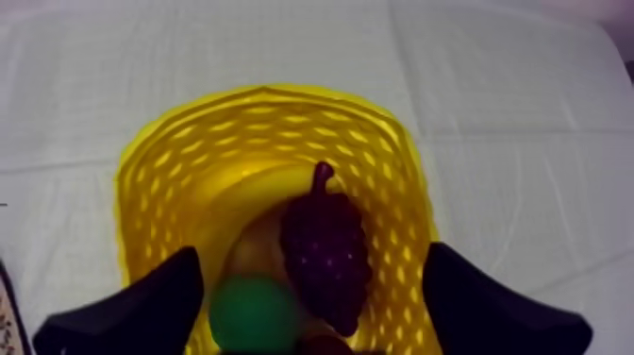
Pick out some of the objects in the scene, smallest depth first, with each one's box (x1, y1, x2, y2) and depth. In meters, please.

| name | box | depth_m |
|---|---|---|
| green ball | [209, 277, 301, 353] | 0.226 |
| purple grape bunch | [280, 162, 372, 337] | 0.247 |
| yellow plastic basket | [115, 85, 441, 355] | 0.256 |
| yellow banana | [188, 163, 314, 295] | 0.258 |

